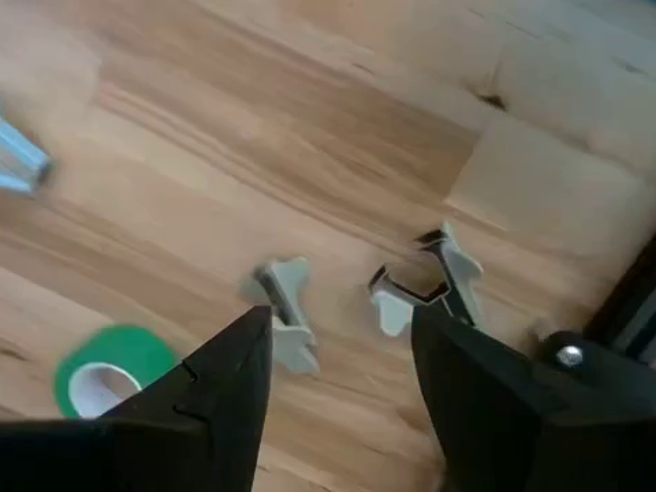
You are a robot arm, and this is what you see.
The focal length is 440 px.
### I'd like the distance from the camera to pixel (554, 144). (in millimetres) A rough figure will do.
201 millimetres

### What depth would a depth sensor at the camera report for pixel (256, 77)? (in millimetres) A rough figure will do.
200 millimetres

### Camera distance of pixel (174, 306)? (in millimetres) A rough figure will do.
237 millimetres

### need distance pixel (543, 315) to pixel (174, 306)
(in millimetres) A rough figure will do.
192 millimetres

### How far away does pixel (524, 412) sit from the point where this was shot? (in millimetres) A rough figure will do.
62 millimetres

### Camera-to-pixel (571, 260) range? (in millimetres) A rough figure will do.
215 millimetres

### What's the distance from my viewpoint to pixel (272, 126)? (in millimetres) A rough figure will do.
206 millimetres

